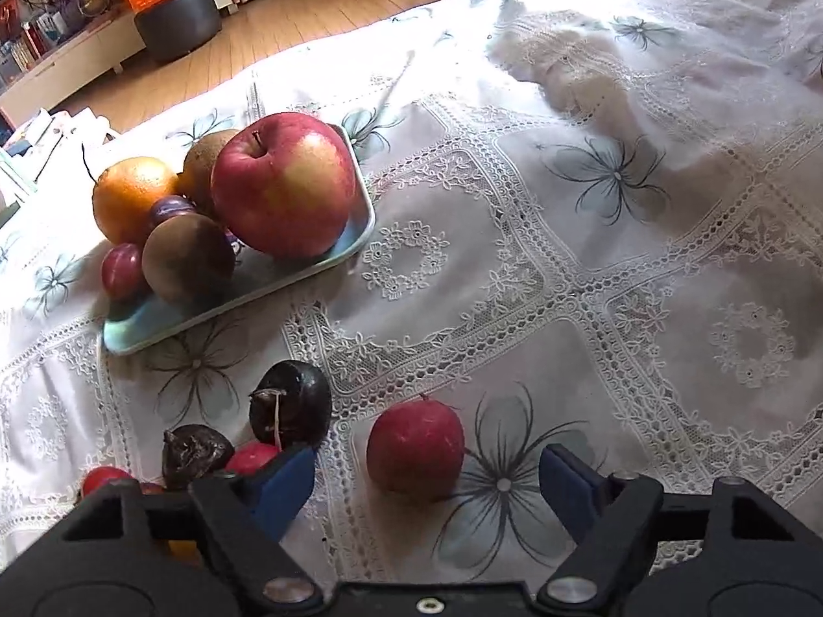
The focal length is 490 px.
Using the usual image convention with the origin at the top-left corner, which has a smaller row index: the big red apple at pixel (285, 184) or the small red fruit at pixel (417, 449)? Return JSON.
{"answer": "the big red apple"}
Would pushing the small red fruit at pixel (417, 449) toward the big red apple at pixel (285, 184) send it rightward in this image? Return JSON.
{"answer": "no"}
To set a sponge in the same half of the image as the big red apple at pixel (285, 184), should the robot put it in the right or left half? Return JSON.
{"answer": "left"}
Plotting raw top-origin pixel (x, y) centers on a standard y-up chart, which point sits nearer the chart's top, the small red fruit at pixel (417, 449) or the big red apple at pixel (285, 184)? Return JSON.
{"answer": "the small red fruit"}
